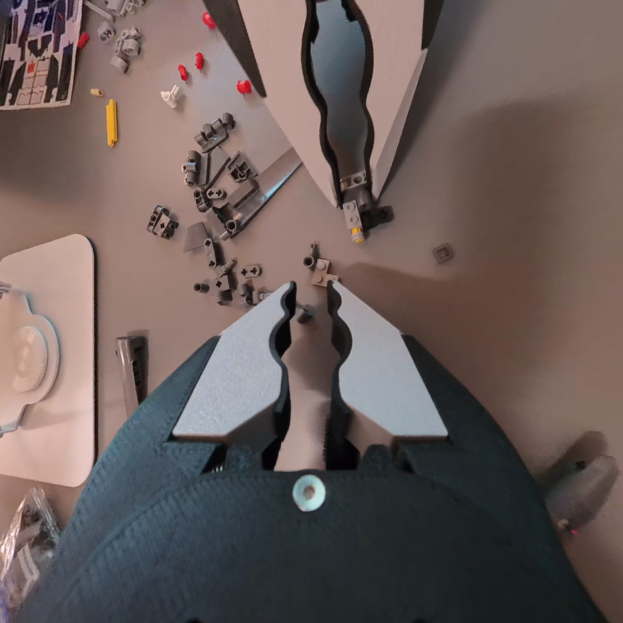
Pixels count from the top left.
Query: The spot at pixel x=165, y=316 — depth?
Result: I'd estimate 207 millimeters.
Query: Now determine: the spot at pixel x=396, y=590 or the spot at pixel x=317, y=211, which is farther from the camera?
Result: Probably the spot at pixel x=317, y=211.
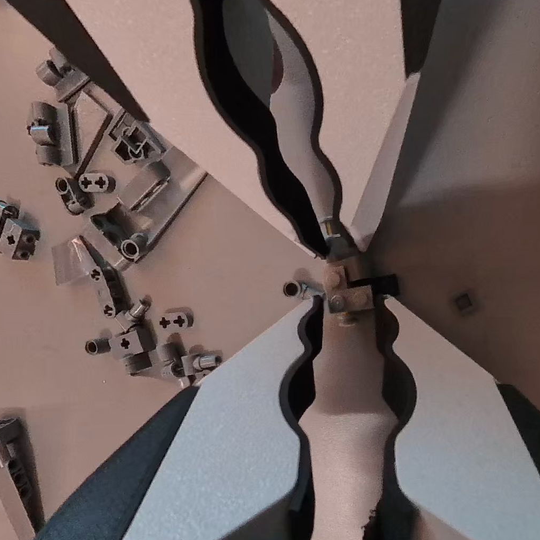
Query: The spot at pixel x=86, y=189 — depth?
Result: I'd estimate 210 millimeters.
Query: Now determine: the spot at pixel x=370, y=225 or the spot at pixel x=343, y=334, which is farther from the camera?
Result: Probably the spot at pixel x=343, y=334.
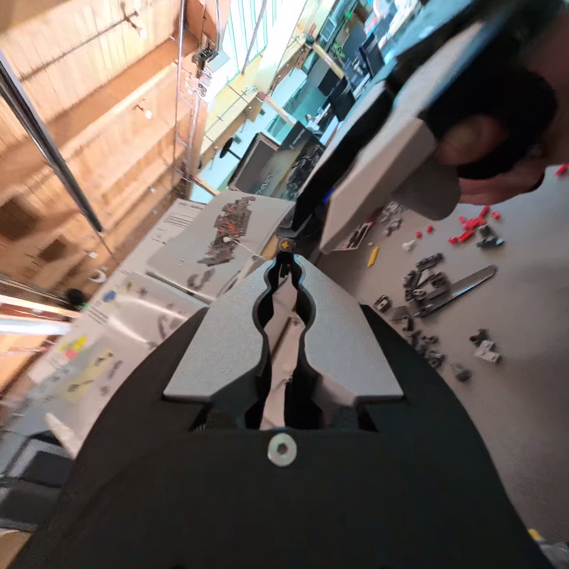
Query: The spot at pixel x=229, y=279 — depth?
Result: I'd estimate 380 millimeters.
Query: Now determine: the spot at pixel x=320, y=188 or the spot at pixel x=368, y=496, which is farther from the camera?
Result: Probably the spot at pixel x=320, y=188.
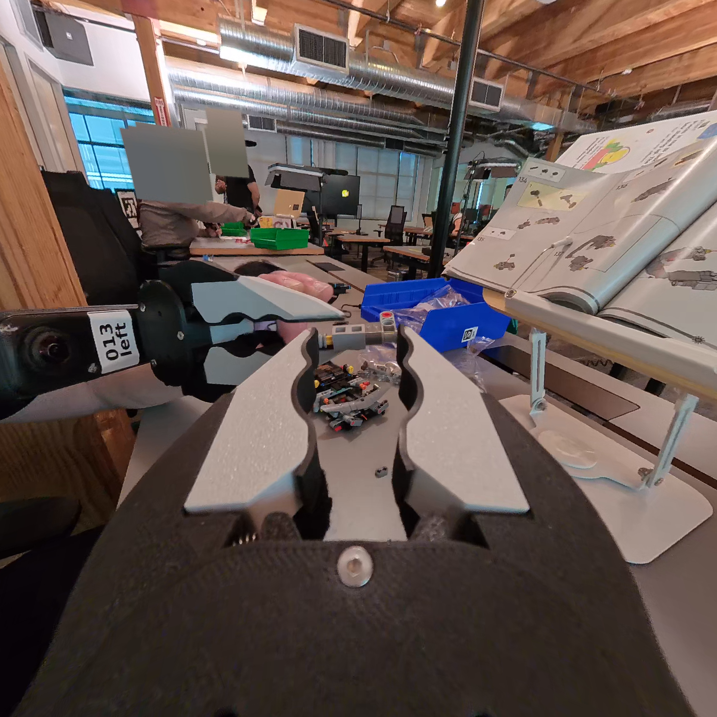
Query: The spot at pixel x=76, y=87 — depth?
Result: I'd estimate 4288 millimeters.
Query: Now determine: the spot at pixel x=70, y=34 or the spot at pixel x=680, y=534, which is farther from the camera?
Result: Probably the spot at pixel x=70, y=34.
